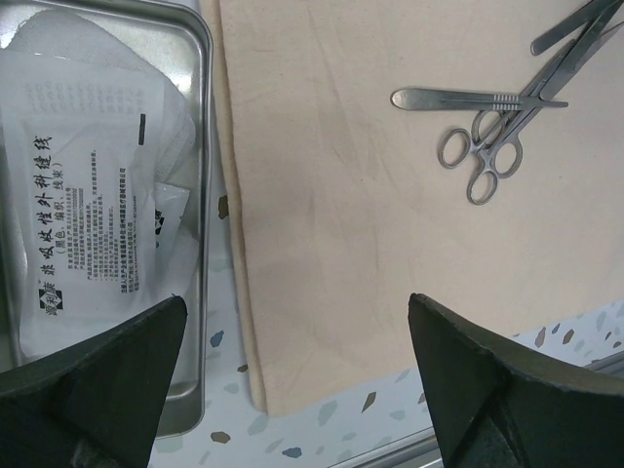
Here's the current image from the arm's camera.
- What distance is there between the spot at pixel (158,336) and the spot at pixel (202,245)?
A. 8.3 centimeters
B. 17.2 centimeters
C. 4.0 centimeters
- A. 8.3 centimeters
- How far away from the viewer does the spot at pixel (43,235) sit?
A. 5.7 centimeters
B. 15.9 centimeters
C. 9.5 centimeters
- B. 15.9 centimeters
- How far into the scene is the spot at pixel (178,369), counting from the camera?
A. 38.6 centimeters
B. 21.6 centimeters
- B. 21.6 centimeters
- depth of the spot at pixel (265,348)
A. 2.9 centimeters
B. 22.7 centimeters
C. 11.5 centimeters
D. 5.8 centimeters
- B. 22.7 centimeters
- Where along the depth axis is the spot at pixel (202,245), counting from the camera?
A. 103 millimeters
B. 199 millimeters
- B. 199 millimeters
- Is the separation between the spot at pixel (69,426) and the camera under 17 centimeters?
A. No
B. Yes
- B. Yes
